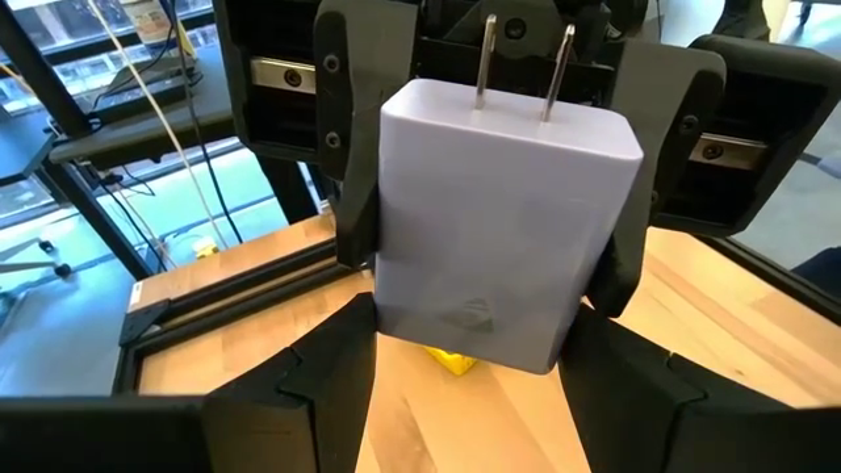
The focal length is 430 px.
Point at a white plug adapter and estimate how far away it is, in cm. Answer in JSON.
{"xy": [506, 216], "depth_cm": 8.0}
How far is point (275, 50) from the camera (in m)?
0.143
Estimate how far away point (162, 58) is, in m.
1.047
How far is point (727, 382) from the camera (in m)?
0.064
